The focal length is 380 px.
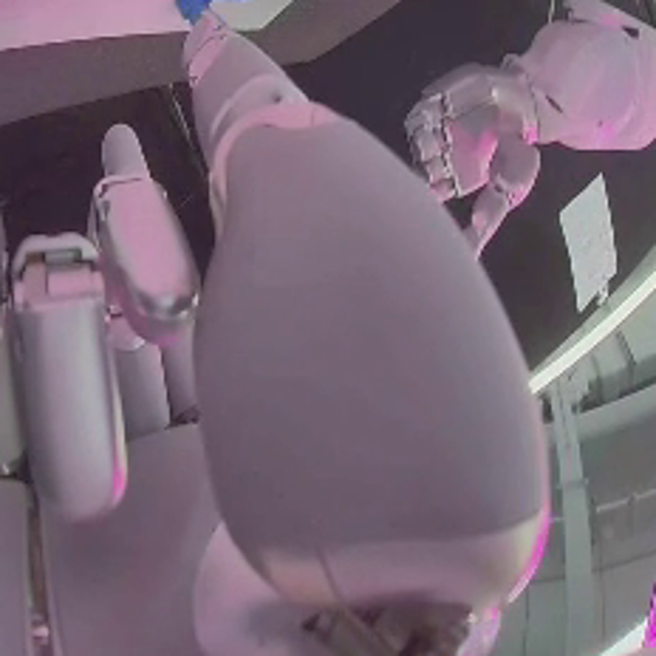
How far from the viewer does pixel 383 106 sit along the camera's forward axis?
928 millimetres

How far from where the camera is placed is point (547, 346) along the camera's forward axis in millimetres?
1260

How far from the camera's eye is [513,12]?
0.630m

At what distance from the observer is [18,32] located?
113 mm

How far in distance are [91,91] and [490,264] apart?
1124 millimetres

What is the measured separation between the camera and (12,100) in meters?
0.163

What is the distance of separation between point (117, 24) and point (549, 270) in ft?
4.308

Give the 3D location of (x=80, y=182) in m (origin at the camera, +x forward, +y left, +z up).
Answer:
(0.664, 0.520, 0.227)

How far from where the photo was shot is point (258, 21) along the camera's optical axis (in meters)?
0.308

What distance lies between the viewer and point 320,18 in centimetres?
42.9

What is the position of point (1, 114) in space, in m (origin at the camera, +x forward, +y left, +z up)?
(0.167, 0.209, 0.100)

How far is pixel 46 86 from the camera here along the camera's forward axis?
17.8 centimetres

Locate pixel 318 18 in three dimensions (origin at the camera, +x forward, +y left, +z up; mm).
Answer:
(428, 0, 318)

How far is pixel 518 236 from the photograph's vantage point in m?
1.116

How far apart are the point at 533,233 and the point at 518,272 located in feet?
0.346
